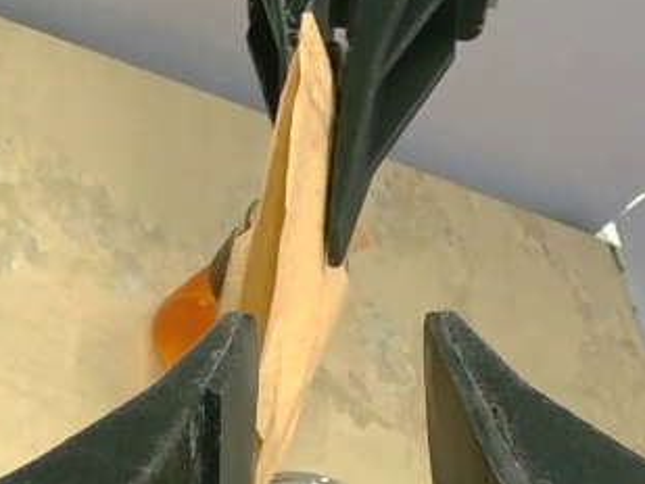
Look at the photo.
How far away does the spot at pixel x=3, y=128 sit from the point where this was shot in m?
It's 0.666m away.
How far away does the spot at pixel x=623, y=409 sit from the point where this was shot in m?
It's 0.845m away.
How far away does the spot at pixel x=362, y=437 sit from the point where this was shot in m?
It's 0.661m away.
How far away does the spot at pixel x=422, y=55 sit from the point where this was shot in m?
It's 0.225m away.
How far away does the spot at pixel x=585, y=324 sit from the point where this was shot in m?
It's 0.900m away.
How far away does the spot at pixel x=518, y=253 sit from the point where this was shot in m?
It's 0.918m away.
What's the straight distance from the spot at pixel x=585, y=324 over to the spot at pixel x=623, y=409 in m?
I get 0.096m.
